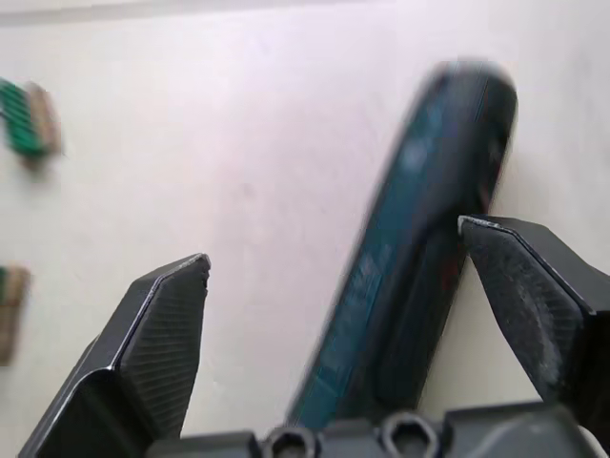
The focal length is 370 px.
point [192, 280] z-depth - 93 millimeters.
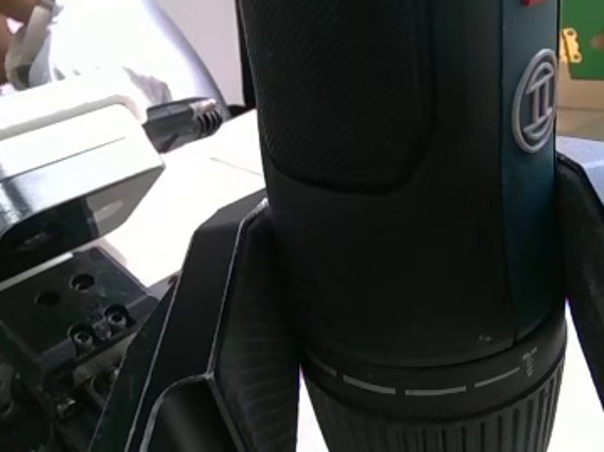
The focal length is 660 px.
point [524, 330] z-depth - 79 millimeters.
